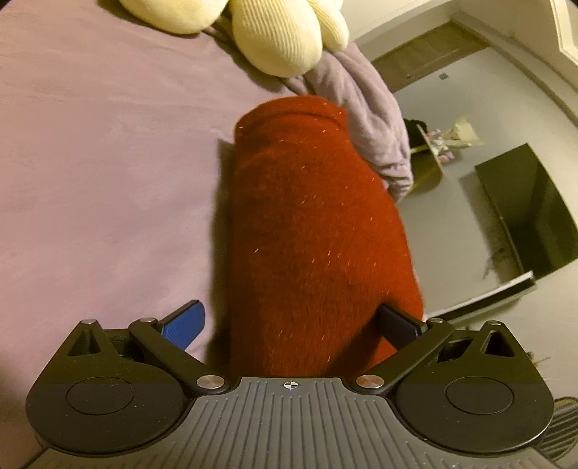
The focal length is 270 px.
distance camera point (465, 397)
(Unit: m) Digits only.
0.045

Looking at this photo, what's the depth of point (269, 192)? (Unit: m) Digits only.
0.162

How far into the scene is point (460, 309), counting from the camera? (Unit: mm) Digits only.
1201

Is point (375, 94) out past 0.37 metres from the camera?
yes

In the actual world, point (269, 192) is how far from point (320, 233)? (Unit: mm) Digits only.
42

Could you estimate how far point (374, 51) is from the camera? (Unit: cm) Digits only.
244.0

